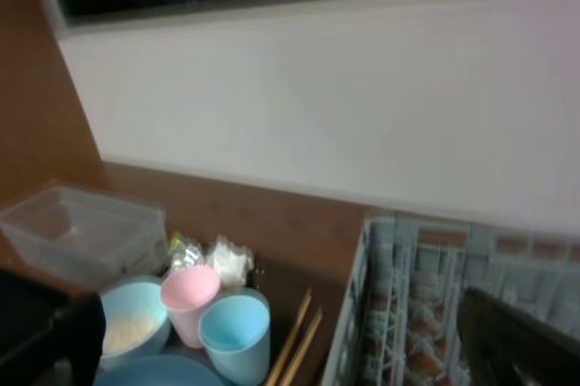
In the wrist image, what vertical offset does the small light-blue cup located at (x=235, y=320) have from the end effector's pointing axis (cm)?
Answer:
down: 23.8
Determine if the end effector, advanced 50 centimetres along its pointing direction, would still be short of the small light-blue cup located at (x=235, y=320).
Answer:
No.
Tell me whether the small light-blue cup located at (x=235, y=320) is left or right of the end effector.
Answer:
left
